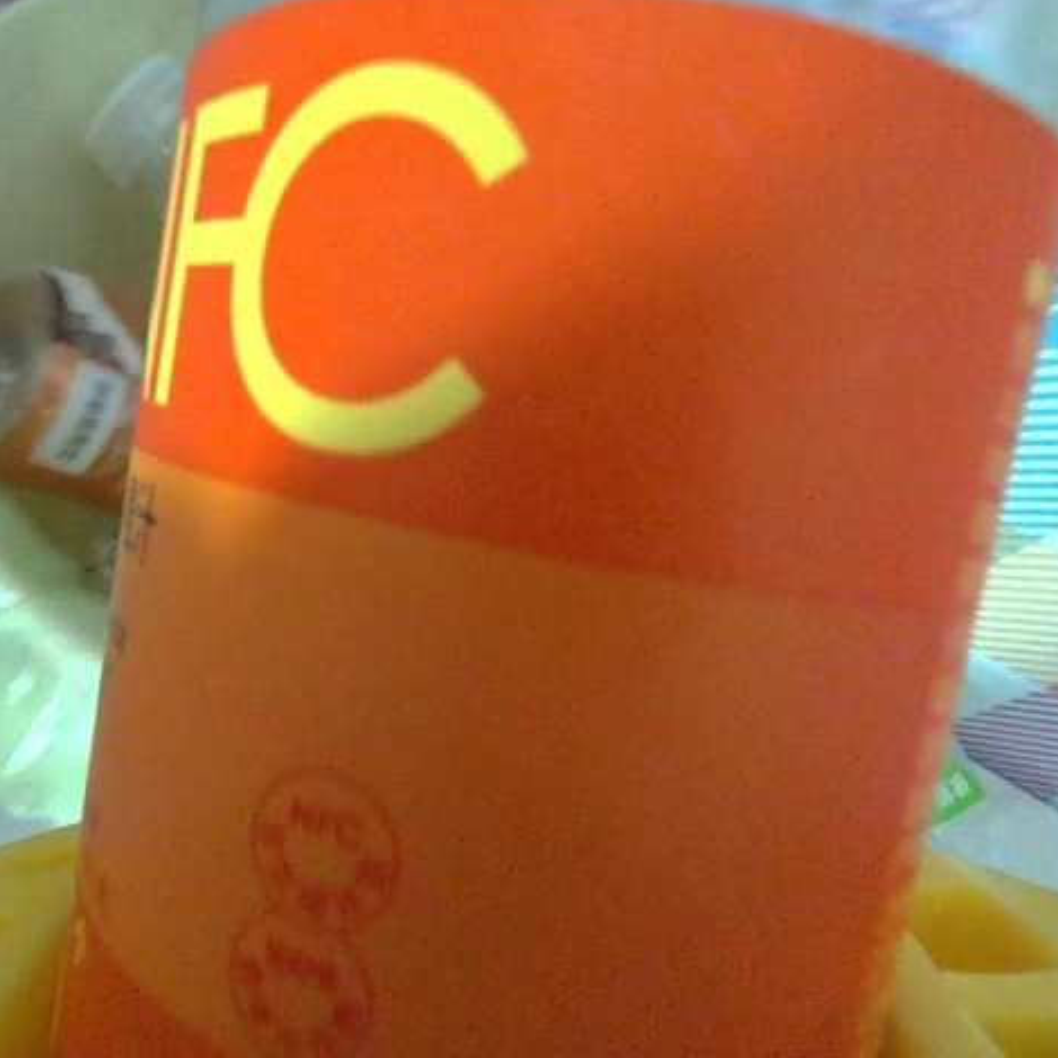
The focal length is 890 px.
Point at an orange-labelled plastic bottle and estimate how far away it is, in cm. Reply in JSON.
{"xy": [586, 543], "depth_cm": 4.6}
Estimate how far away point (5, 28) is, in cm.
22.6
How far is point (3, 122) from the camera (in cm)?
23.3
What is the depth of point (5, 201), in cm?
24.3
